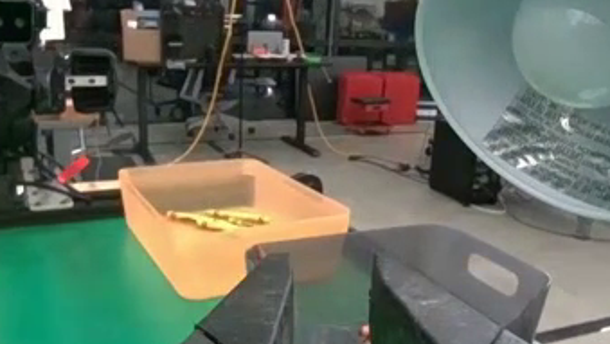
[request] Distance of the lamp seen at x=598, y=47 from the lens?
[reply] 8.8 in
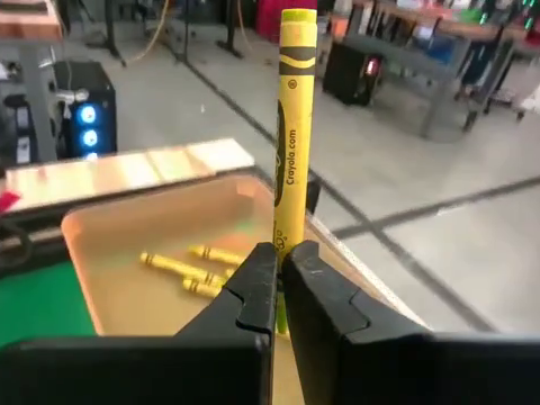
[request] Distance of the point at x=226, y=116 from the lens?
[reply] 105.8 in
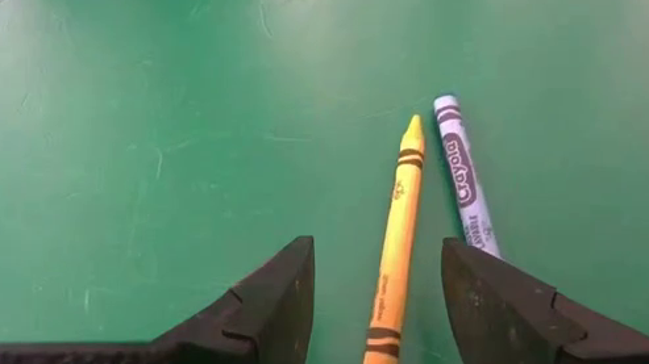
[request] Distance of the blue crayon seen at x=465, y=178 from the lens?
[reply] 5.3 in
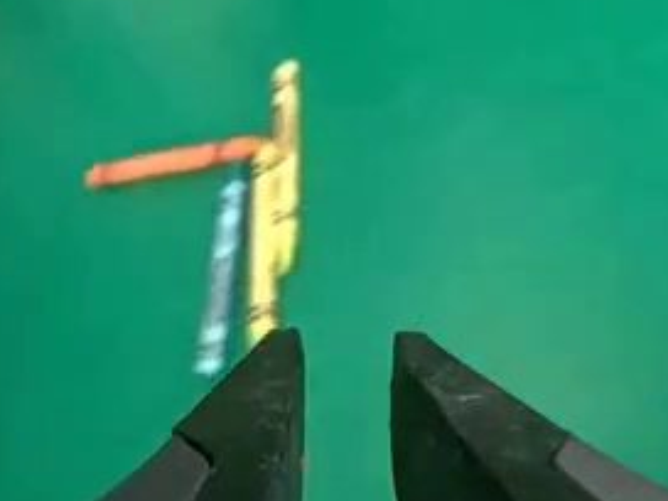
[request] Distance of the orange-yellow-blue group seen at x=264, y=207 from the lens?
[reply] 12.3 in
